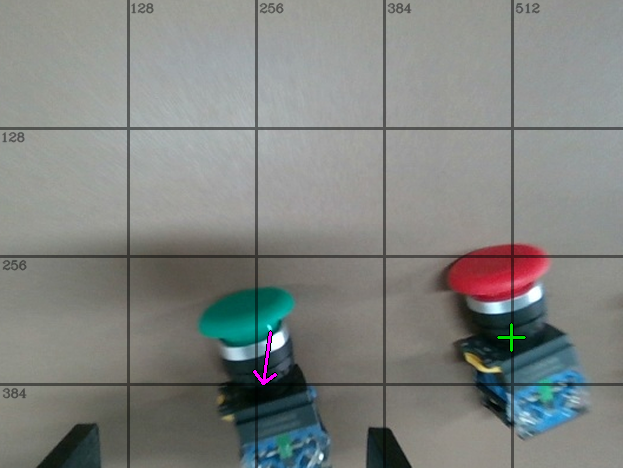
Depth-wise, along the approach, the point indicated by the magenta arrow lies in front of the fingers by 19 millimetres.
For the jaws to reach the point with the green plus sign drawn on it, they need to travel 113 millimetres to the right, 29 millimetres up and 29 millimetres forward.
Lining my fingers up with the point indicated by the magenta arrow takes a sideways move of 9 millimetres to the right.
